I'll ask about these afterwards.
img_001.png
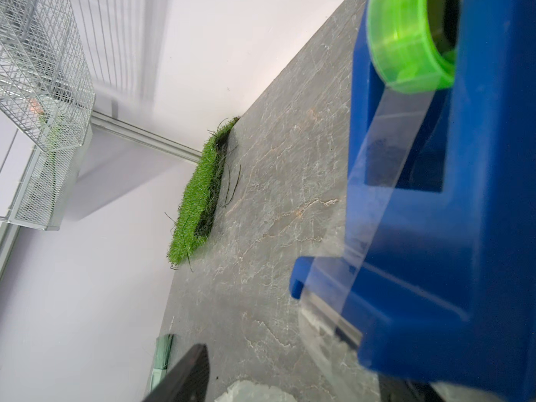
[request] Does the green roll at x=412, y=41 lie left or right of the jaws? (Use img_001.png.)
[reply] To center on the green roll at x=412, y=41, the arm must translate right.
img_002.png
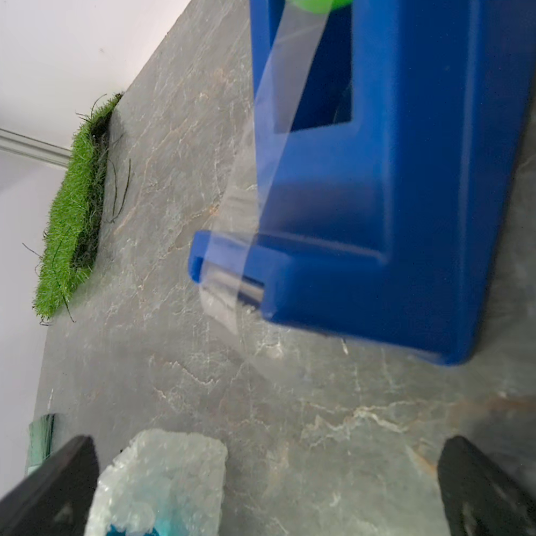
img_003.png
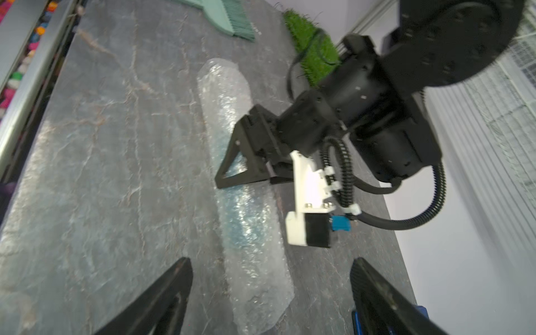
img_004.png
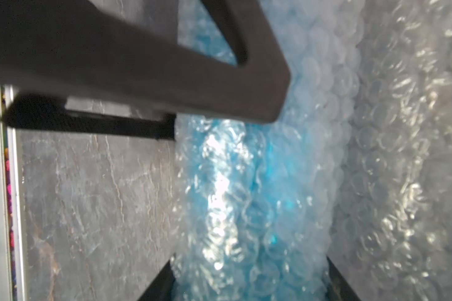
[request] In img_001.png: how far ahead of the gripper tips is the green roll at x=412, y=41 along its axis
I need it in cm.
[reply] Looking down the gripper's axis, the fingertips are behind the green roll at x=412, y=41 by 1.4 cm.
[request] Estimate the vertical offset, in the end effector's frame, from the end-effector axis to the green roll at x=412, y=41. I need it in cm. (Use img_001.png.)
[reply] In the wrist camera image, the vertical offset of the green roll at x=412, y=41 from the gripper's pointing line is 9.5 cm up.
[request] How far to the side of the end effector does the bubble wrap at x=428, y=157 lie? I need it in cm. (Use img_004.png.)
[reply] To be in line with the bubble wrap at x=428, y=157, the fingertips should slide 8.2 cm right.
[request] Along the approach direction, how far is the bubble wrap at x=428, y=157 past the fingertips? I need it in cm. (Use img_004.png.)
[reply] Looking down the gripper's axis, the fingertips are behind the bubble wrap at x=428, y=157 by 1.9 cm.
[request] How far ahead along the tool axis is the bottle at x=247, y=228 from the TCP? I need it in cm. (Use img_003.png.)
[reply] The remaining forward travel before the fingers are even with the bottle at x=247, y=228 is 10.3 cm.
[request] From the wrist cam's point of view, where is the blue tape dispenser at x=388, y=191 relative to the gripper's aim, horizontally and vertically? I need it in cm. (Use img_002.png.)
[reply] To aim the arm at the blue tape dispenser at x=388, y=191, jog it 2.4 cm right and 6.7 cm up.
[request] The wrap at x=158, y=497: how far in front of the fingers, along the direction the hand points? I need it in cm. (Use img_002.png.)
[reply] Counting only the direction the gripper points, the wrap at x=158, y=497 is ahead of the jaw tips by 3.6 cm.
